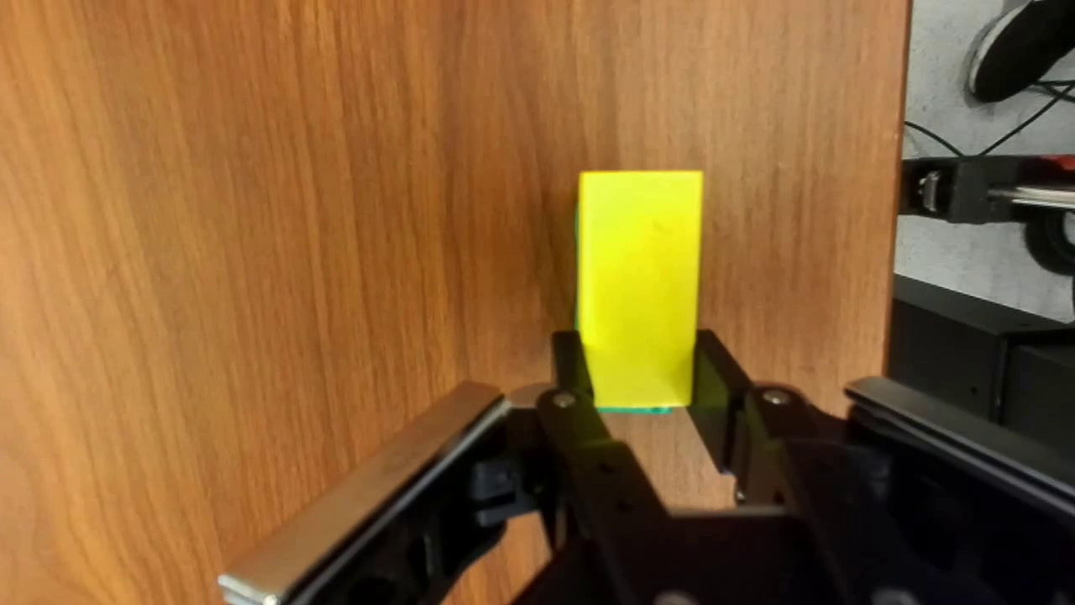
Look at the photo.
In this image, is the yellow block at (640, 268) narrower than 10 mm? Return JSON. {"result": false}
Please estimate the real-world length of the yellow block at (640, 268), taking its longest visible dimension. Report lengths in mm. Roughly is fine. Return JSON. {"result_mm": 61}
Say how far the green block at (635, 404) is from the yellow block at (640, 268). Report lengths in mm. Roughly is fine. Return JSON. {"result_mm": 35}
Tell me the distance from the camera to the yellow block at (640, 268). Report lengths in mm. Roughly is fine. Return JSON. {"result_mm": 151}
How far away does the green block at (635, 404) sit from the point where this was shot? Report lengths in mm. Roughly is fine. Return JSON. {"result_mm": 159}
